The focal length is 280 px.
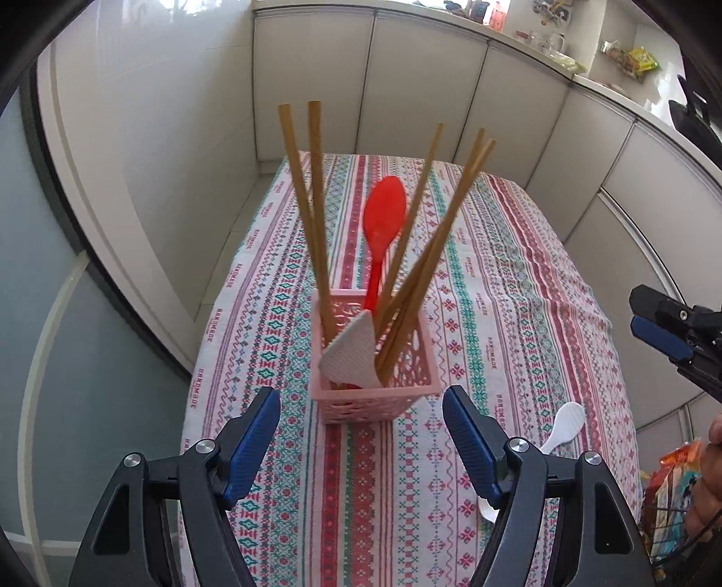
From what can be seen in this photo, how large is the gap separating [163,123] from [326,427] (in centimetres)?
59.7

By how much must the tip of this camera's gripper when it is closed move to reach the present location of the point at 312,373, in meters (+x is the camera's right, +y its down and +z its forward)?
(-0.029, -0.002, 0.028)

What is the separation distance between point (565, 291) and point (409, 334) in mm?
385

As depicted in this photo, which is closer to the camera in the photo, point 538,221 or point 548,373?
point 548,373

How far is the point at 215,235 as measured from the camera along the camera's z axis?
0.713 metres

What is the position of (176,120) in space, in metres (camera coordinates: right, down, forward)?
(-0.387, -0.410, 0.369)

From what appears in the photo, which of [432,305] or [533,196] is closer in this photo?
[432,305]

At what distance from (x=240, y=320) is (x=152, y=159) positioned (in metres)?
0.397

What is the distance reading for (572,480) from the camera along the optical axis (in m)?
0.055

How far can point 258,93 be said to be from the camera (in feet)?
2.355

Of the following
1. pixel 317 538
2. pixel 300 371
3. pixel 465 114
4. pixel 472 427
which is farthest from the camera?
pixel 465 114

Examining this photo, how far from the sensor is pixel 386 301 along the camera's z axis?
187 millimetres

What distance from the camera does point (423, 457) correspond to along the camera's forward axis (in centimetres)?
23.2

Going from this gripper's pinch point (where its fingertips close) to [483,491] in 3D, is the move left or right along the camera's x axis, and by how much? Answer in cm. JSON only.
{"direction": "right", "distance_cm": 3.7}

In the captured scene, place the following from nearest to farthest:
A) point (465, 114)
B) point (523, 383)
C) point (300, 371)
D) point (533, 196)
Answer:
1. point (300, 371)
2. point (523, 383)
3. point (465, 114)
4. point (533, 196)

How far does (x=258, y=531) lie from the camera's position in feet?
0.566

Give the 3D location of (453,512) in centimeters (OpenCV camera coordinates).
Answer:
(8.5, 18.1, 20.3)

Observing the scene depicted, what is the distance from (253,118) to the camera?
805 millimetres

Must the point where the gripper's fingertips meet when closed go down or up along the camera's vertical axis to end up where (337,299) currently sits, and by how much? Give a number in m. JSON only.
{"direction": "up", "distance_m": 0.047}

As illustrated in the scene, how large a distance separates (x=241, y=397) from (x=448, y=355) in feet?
0.720

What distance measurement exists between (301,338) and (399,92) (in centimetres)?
96.8

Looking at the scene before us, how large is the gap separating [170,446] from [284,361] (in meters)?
0.278

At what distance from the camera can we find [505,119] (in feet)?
2.597

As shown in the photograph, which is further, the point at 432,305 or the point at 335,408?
the point at 432,305

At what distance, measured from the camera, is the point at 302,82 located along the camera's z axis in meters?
0.705

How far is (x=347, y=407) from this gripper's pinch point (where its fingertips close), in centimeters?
7.0

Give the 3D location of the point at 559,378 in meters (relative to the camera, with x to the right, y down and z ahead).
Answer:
(0.260, 0.080, 0.294)
